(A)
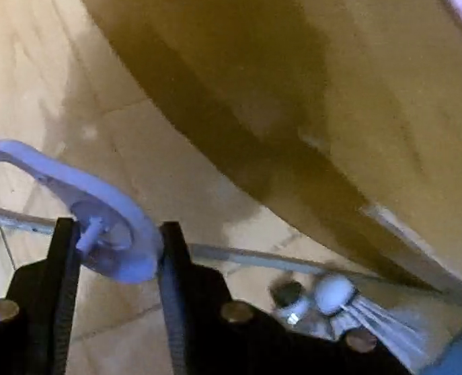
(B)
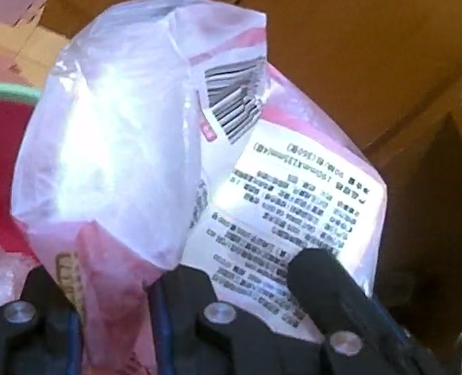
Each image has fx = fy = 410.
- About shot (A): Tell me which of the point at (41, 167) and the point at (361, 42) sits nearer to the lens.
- the point at (41, 167)
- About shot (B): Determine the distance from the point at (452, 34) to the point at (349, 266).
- roughly 11.9 inches
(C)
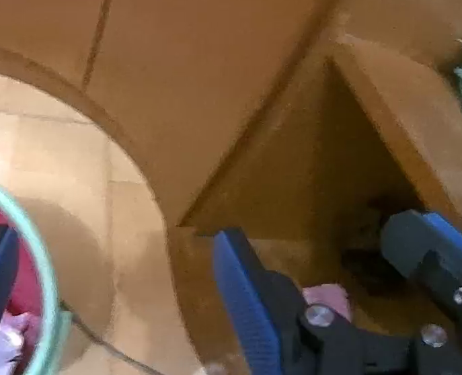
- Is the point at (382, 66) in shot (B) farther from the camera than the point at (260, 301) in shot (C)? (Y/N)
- Y
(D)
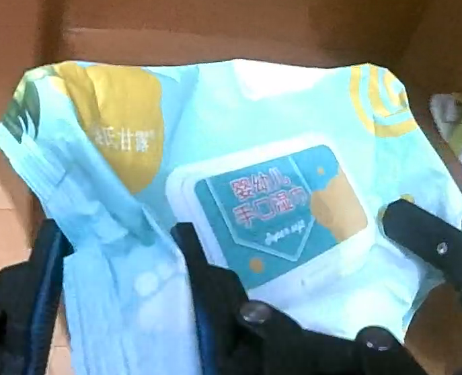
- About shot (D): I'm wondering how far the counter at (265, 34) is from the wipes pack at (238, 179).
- roughly 8.4 inches
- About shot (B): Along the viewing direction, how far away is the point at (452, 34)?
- roughly 13.0 inches
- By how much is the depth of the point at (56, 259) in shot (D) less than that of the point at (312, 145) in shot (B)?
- 2.2 inches
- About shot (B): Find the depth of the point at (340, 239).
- roughly 5.8 inches
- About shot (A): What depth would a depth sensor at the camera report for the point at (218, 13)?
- roughly 5.3 inches
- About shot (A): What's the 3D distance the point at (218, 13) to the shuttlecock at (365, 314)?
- roughly 7.8 inches
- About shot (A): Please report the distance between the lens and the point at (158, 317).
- roughly 8.9 inches
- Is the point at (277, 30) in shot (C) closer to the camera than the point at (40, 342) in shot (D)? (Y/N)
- N
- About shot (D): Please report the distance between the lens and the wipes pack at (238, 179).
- roughly 6.3 inches
